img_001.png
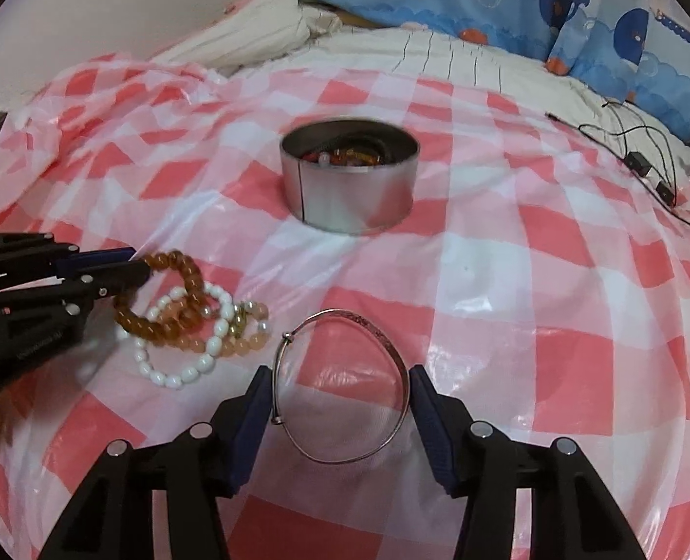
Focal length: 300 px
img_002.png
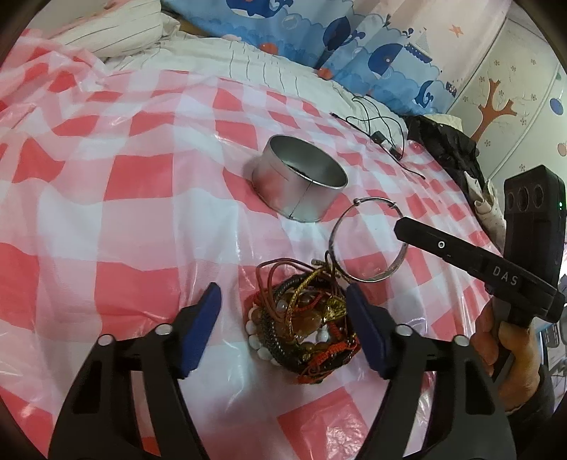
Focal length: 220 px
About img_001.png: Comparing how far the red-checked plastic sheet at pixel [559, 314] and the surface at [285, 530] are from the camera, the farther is the red-checked plastic sheet at pixel [559, 314].
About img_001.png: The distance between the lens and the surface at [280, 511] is 9 cm.
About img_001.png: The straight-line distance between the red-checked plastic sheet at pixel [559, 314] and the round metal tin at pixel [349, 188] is 14 cm.
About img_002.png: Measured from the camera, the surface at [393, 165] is 45 cm away.
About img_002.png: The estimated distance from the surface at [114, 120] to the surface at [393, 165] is 54 cm.
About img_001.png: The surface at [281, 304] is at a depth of 15 cm.
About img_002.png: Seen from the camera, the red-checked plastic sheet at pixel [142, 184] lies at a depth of 14 cm.
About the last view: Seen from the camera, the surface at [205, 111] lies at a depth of 26 cm.
